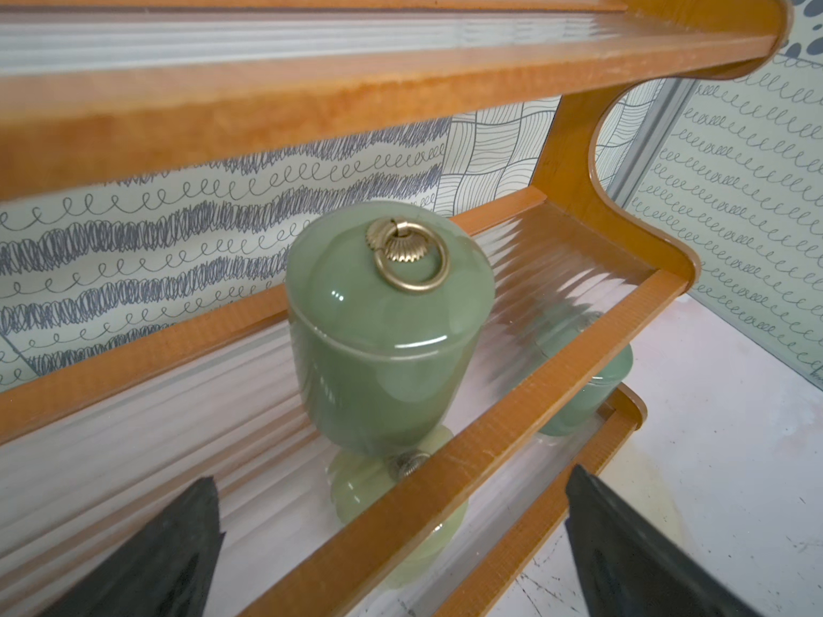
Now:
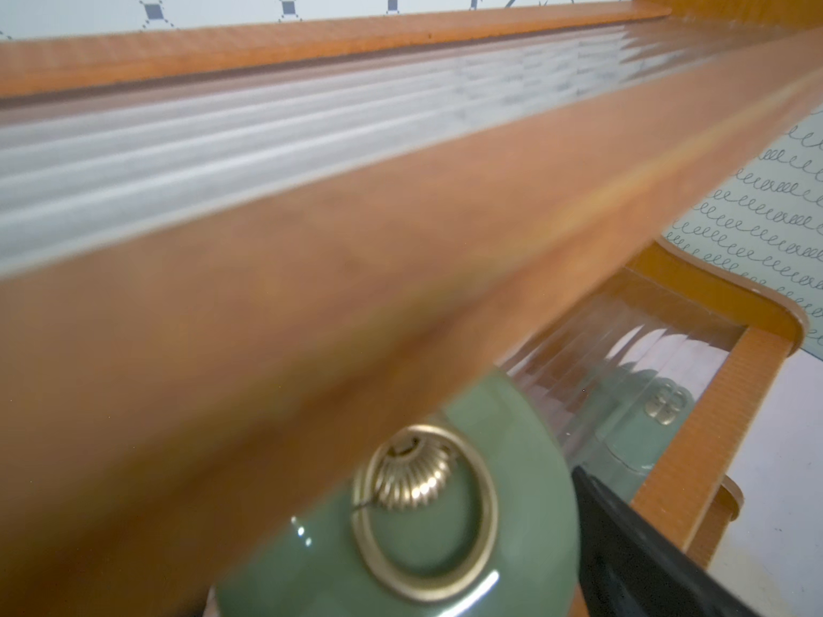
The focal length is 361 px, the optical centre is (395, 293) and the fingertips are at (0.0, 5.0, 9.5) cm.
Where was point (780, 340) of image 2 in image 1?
[679, 279]
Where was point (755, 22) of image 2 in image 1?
[683, 24]
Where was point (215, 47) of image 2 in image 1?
out of view
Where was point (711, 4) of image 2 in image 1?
[655, 7]
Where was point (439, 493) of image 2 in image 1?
[420, 257]
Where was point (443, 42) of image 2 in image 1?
[446, 8]
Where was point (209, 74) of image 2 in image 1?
[297, 9]
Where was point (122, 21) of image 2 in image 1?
out of view
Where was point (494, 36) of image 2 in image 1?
[483, 9]
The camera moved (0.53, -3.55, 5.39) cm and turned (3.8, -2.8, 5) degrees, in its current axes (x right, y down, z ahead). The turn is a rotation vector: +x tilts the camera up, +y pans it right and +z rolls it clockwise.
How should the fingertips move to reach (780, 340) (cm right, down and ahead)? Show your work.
Same point in image 1: (679, 279)
Lens distortion: small
With the camera's turn undone = (679, 279) rotated by (-3.8, 2.8, -5) degrees = (706, 276)
Disparity in x = 706 - 780 = -74 px
Pixels from centre = 706 - 395 = 311 px
Depth = (focal length · move right - pixels from centre · move ahead) / disparity = (361 · 0.53 - 311 · 5.39) / (-74) = (191.33 - 1676.29) / (-74) = -1484.96 / (-74) = 20.1 cm
Right of the camera = (x - centre x) · depth / focal length = (780 - 395) · 20.1 / 361 = 21.4 cm
Down from the camera = (y - centre y) · depth / focal length = (340 - 293) · 20.1 / 361 = 2.6 cm
Offset = (right, down, depth) - fingertips = (21.4, 2.6, 20.1) - (0.0, 5.0, 9.5) = (21.4, -2.4, 10.6) cm
Would closing now pinch that exact spot? no
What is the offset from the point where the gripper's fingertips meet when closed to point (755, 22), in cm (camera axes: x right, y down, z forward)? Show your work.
Same point in image 1: (683, 24)
Lens distortion: small
With the camera's turn undone = (683, 24) rotated by (-3.8, 2.8, -5) degrees = (674, 26)
Disparity in x = 674 - 755 = -81 px
Pixels from centre = 674 - 395 = 279 px
Depth = (focal length · move right - pixels from centre · move ahead) / disparity = (361 · 0.53 - 279 · 5.39) / (-81) = (191.33 - 1503.81) / (-81) = -1312.48 / (-81) = 16.2 cm
Right of the camera ≈ 16.2 cm
Down from the camera ≈ -11.4 cm
Offset = (right, down, depth) - fingertips = (16.2, -11.4, 16.2) - (0.0, 5.0, 9.5) = (16.2, -16.4, 6.7) cm
Would closing now pinch that exact spot? no
